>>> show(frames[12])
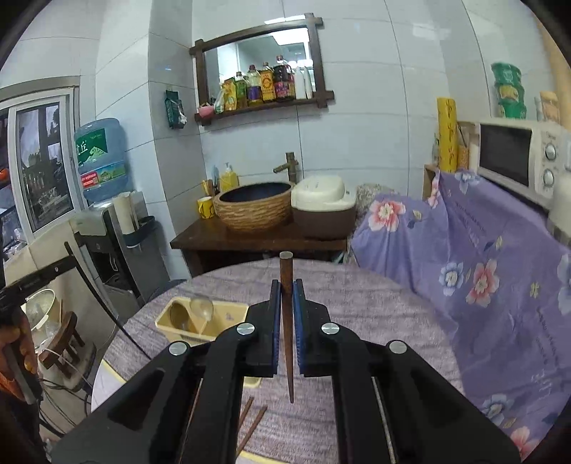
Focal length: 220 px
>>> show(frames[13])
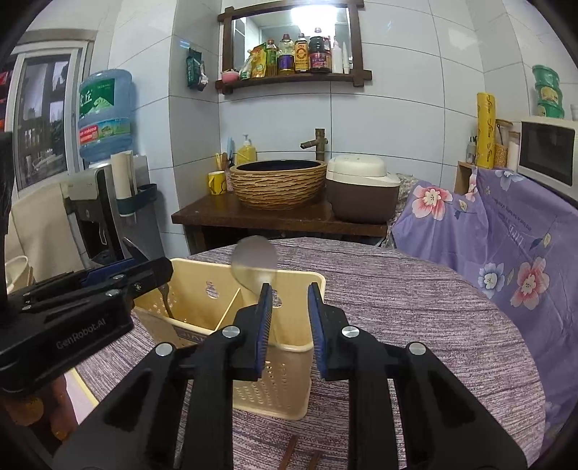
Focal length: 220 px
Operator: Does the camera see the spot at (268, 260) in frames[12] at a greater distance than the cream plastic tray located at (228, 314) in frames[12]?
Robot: yes
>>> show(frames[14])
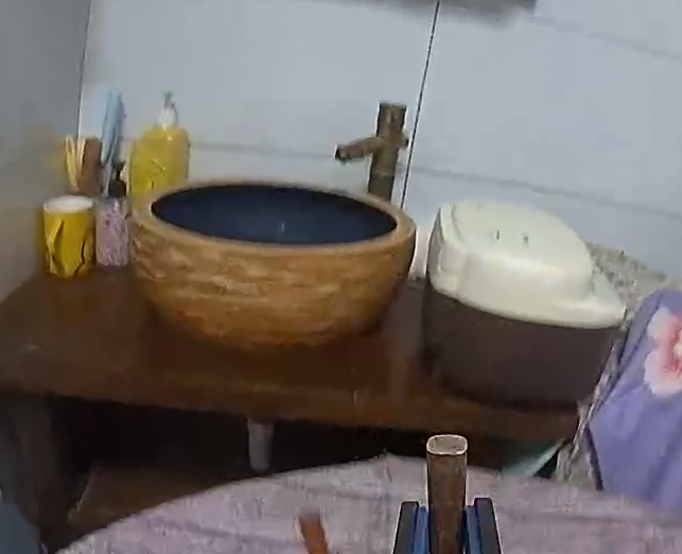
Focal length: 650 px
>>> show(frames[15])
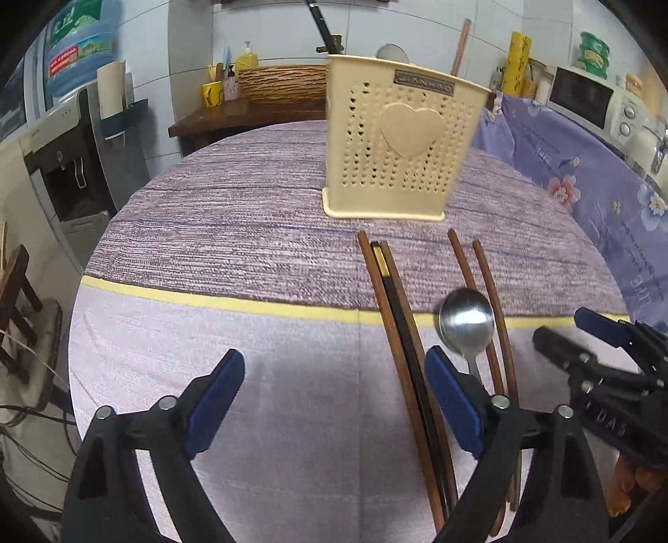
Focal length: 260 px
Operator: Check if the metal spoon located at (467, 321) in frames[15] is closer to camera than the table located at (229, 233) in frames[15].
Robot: yes
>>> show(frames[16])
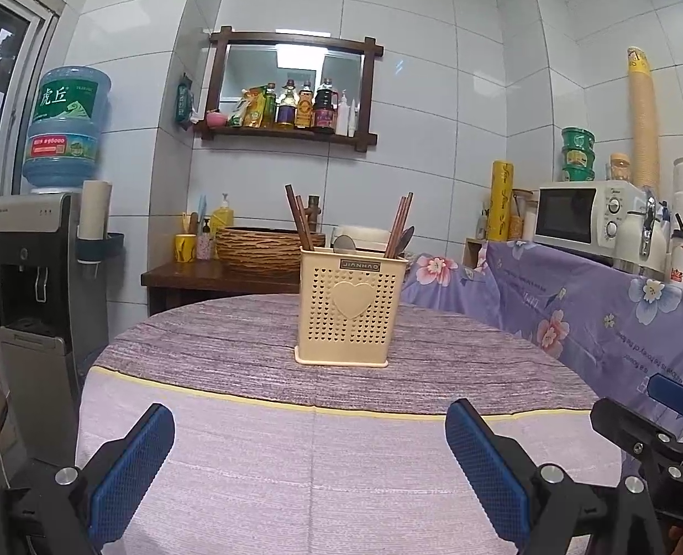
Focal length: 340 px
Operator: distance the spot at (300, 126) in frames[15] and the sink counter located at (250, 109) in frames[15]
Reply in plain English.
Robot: The distance is about 0.337 m.
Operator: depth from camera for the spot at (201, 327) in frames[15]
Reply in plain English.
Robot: The camera is 0.160 m from the spot at (201, 327) in frames[15].
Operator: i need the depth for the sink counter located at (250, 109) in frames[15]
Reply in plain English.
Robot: Its depth is about 0.646 m.
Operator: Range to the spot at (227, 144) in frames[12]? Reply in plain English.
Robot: The spot at (227, 144) in frames[12] sits about 1.172 m away.
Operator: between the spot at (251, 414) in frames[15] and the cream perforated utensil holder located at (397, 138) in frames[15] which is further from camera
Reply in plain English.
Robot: The cream perforated utensil holder located at (397, 138) in frames[15] is further.
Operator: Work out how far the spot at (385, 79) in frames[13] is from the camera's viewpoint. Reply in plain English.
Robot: Close to 0.806 m.
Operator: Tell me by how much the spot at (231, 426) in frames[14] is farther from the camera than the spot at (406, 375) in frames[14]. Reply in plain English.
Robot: It's 0.306 m farther away.
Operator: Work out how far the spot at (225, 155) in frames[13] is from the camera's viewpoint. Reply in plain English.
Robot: 1.072 m or so.
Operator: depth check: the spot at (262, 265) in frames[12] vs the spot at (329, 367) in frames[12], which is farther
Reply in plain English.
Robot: The spot at (262, 265) in frames[12], I'd say.
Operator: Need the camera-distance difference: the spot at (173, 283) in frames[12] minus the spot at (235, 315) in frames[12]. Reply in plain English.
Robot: Looks like 0.751 m.
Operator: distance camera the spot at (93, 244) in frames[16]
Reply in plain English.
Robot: Roughly 0.750 m from the viewpoint.
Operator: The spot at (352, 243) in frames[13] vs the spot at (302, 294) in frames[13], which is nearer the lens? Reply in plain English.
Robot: Looks like the spot at (302, 294) in frames[13].
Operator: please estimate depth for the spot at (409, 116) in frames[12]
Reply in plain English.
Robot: Estimated at 0.922 m.
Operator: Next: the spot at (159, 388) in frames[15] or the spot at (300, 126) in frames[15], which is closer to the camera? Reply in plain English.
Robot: I'd say the spot at (159, 388) in frames[15].
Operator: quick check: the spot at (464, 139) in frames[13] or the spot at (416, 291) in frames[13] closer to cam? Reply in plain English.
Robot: The nearer one is the spot at (416, 291) in frames[13].
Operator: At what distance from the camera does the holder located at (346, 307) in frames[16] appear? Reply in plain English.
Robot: It's 0.449 m away.
